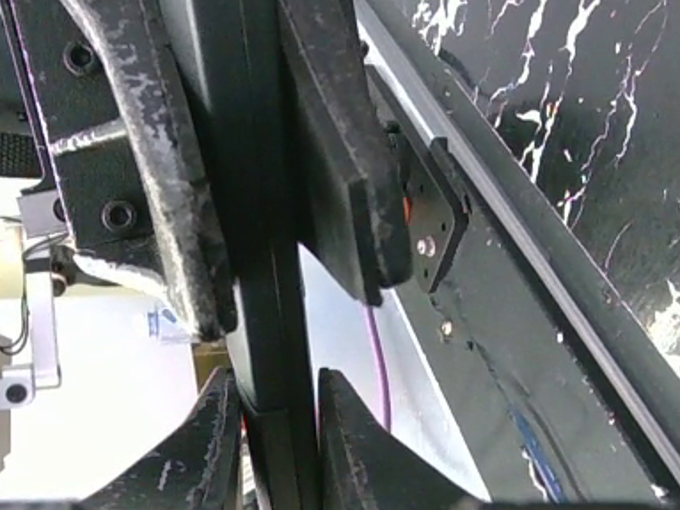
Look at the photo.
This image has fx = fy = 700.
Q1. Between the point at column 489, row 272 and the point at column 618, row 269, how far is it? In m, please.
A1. 0.104 m.

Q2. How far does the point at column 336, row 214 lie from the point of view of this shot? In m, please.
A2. 0.076 m.

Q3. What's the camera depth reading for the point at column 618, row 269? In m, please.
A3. 0.314 m.

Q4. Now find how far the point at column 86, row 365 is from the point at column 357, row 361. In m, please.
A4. 1.745 m.

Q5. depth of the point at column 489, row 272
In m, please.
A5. 0.411 m.

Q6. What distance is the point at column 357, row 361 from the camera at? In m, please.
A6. 0.629 m.

